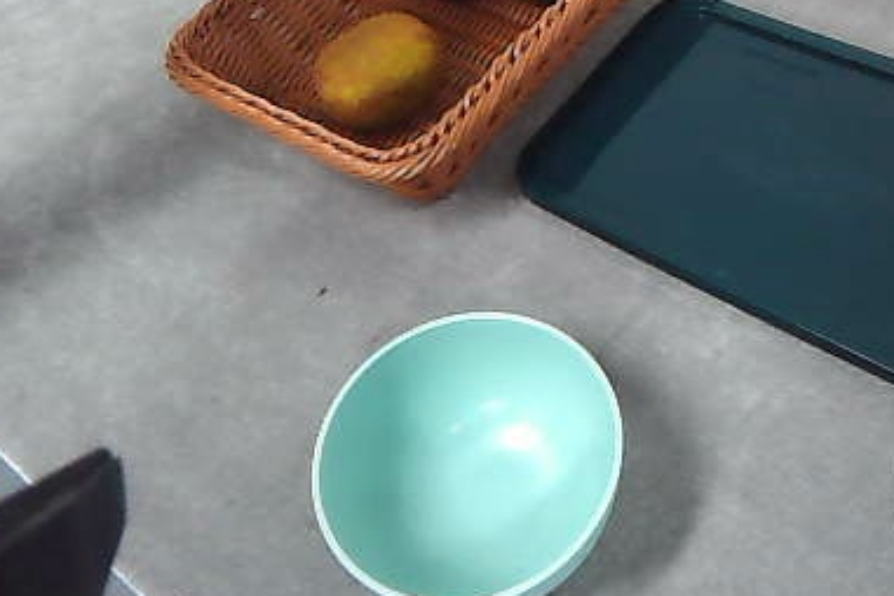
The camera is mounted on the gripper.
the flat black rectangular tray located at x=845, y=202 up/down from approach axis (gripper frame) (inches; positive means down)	3.7
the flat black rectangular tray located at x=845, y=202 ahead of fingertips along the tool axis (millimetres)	356
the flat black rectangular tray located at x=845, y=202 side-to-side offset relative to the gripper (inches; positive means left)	-6.1
